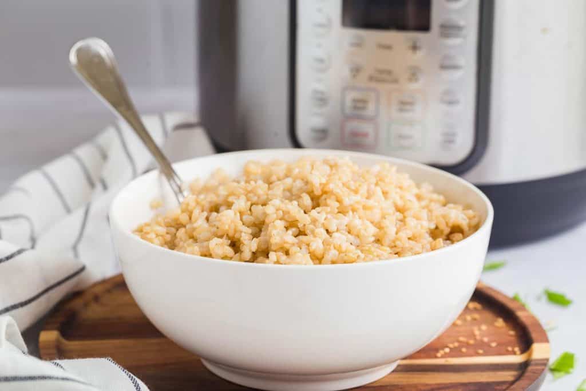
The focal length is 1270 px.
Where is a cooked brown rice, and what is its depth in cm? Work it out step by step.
Location: (311, 214)
Opposite edges: (137, 228), (474, 214)
Span in the image = sqrt((474 - 137)**2 + (228 - 214)**2) = 337 px
True span ~ 15.4 cm
Depth = focal length * true span / span in the image = 1270 * 15.4 / 337 = 58.0 cm
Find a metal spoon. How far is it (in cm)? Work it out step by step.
Location: (117, 98)
Opposite edges: (78, 42), (184, 197)
Span in the image = sqrt((184 - 78)**2 + (197 - 42)**2) = 188 px
True span ~ 10.3 cm
Depth = focal length * true span / span in the image = 1270 * 10.3 / 188 = 69.6 cm
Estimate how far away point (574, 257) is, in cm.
74.4
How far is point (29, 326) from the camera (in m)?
0.635
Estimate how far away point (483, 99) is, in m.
0.697
